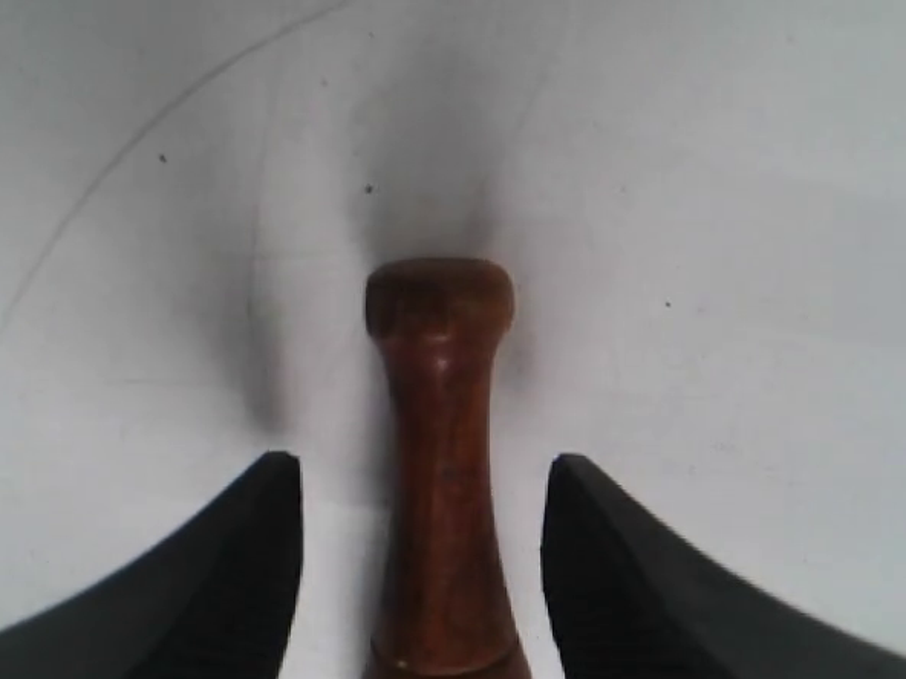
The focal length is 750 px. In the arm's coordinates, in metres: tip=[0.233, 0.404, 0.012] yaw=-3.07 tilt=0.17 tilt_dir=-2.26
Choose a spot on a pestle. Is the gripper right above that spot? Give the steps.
Pestle: pixel (444, 503)
Going straight down, the gripper lands at: (424, 548)
Gap right in the image ≈ 0.003 m
Gap up in the image ≈ 0.009 m
Image right, in the arm's axes = (cos(yaw), sin(yaw)) = (cos(-3.07), sin(-3.07)) = (-0.997, -0.072)
Image up, in the arm's axes = (-sin(yaw), cos(yaw)) = (0.072, -0.997)
Move = gap right × image right + gap up × image up = 0.003 × (-0.997, -0.072) + 0.009 × (0.072, -0.997) = (-0.002, -0.009) m
Target = tip + move = (0.233, 0.404) + (-0.002, -0.009) = (0.231, 0.395) m
Length of the move = √((-0.002)² + (-0.009)²) = 0.009 m
Lined up (within 0.02 m)? 0.009 < 0.02, so yes
